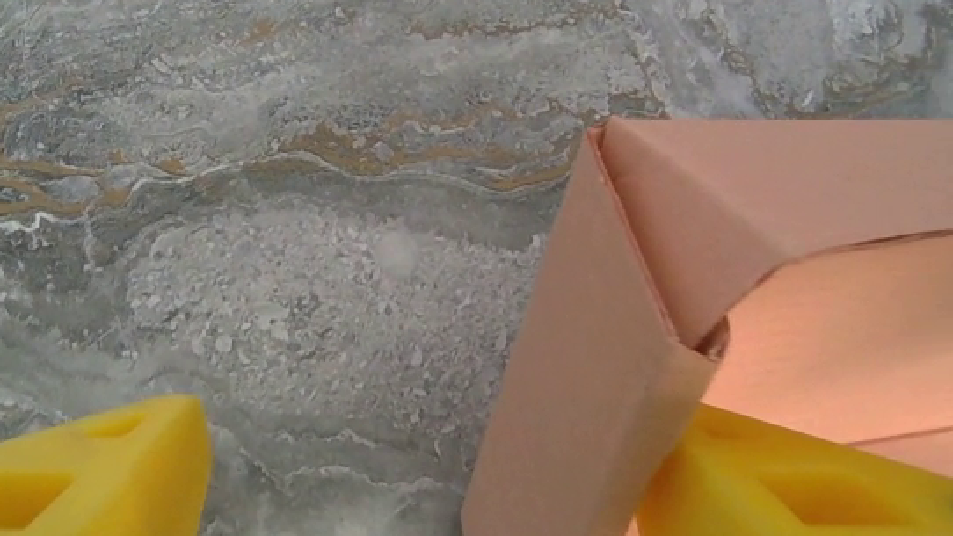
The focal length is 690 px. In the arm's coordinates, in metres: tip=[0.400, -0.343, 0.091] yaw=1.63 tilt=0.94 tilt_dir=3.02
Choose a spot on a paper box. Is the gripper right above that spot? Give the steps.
Paper box: at (762, 269)
Spot straight below the gripper: (341, 471)
Offset right in the image ≈ 0.024 m
Offset up in the image ≈ 0.011 m
Image right, in the arm's axes = (cos(yaw), sin(yaw)) = (cos(1.63), sin(1.63)) = (-0.059, 0.998)
Image up, in the arm's axes = (-sin(yaw), cos(yaw)) = (-0.998, -0.059)
Move = offset right × image right + offset up × image up = 0.024 × (-0.059, 0.998) + 0.011 × (-0.998, -0.059) = (-0.012, 0.023) m
New position = tip + move = (0.400, -0.343) + (-0.012, 0.023) = (0.388, -0.320) m
Distance to move = √((-0.012)² + 0.023²) = 0.026 m
Lined up (within 0.02 m)? 0.026 ≥ 0.02, so no
